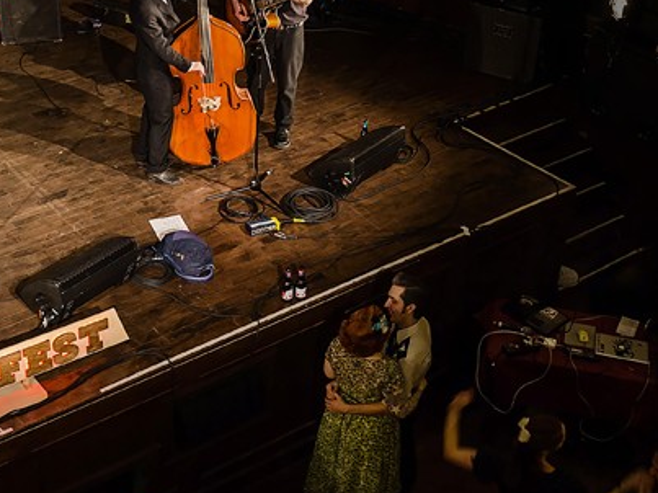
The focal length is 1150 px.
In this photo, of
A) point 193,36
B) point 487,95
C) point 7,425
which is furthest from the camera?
point 487,95

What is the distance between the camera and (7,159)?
7.57 meters

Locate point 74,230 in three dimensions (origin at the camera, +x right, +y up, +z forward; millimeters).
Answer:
(-1538, 97, 6872)

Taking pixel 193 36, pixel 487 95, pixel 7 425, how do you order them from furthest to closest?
pixel 487 95 > pixel 193 36 > pixel 7 425

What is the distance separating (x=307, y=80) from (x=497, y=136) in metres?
1.50

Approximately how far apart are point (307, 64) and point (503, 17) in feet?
4.86

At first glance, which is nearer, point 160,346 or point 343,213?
point 160,346

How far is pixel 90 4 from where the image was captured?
984cm

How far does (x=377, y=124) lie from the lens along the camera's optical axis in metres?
8.23

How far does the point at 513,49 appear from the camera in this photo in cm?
880

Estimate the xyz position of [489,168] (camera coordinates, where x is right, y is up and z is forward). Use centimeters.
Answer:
(103, 50, 779)

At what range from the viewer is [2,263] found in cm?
656

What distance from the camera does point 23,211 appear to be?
704 centimetres

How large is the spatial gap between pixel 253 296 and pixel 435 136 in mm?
2315

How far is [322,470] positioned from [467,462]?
3.24 feet

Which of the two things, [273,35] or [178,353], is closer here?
[178,353]

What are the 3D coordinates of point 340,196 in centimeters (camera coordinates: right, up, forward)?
(7, 31, 736)

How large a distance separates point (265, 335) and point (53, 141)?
8.19 ft

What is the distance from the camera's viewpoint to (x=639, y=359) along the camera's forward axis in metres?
6.44

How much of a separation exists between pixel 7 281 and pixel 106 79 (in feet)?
8.82

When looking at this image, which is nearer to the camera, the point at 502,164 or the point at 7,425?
the point at 7,425

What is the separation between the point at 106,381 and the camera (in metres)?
5.76

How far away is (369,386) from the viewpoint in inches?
213
